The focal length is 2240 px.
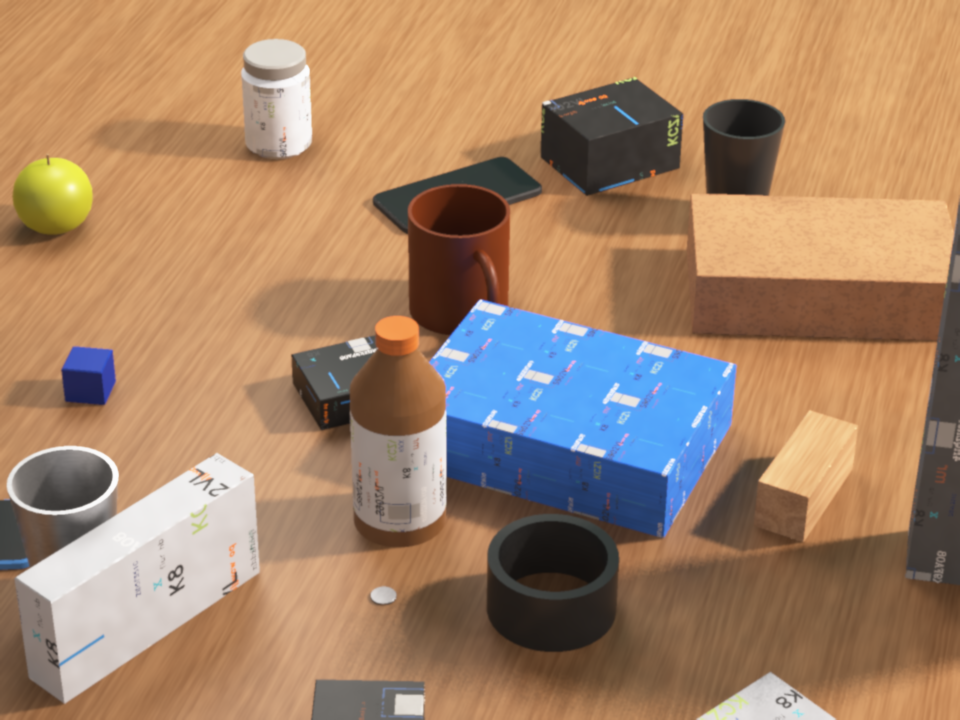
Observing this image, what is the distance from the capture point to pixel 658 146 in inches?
80.74

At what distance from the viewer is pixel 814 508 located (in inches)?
64.50

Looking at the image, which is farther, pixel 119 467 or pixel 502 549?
pixel 119 467

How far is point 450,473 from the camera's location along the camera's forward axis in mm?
1693

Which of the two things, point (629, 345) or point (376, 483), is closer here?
point (376, 483)

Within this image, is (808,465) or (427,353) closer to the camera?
(808,465)

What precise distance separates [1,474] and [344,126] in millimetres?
589

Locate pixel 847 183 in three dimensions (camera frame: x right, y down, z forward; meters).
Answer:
(0.338, -0.162, 2.060)

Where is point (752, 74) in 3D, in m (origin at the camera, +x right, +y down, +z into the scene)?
(0.272, -0.285, 2.233)

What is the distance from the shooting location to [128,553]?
4.864 feet

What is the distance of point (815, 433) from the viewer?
167.7 cm

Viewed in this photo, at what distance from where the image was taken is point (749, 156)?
193.0 cm

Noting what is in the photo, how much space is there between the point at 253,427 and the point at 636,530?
0.32 m

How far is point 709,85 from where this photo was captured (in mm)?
2213

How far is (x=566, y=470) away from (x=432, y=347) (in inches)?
9.39

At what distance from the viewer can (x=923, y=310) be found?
183.5 cm

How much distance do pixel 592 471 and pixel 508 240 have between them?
27.7 cm
